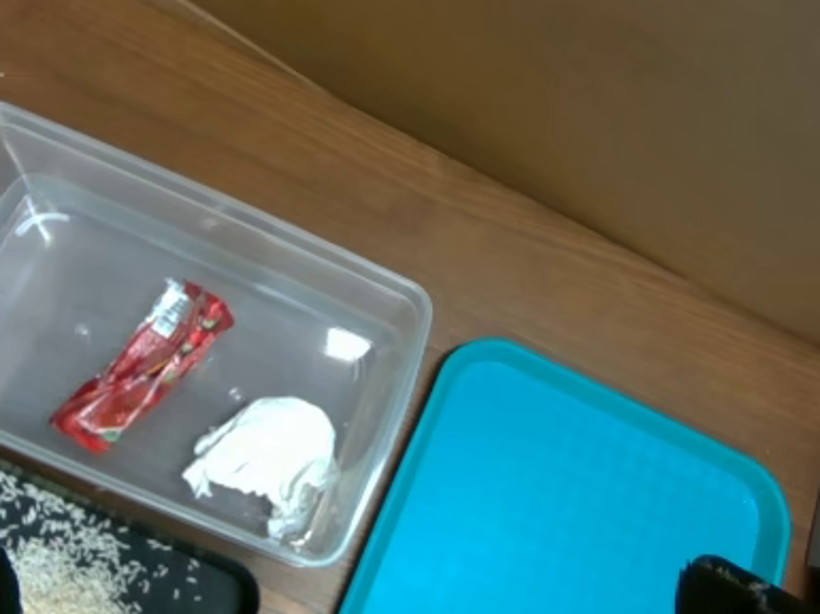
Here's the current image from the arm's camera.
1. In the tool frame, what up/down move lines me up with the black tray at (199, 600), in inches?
11.3 inches down.
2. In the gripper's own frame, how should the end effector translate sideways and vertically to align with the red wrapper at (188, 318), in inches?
4.4 inches to the left and 5.0 inches down.
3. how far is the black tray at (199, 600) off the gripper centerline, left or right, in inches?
4.0 inches to the left.
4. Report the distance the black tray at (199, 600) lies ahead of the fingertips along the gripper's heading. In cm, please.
26.6 centimetres.
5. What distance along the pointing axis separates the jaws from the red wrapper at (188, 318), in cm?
36.5 centimetres.
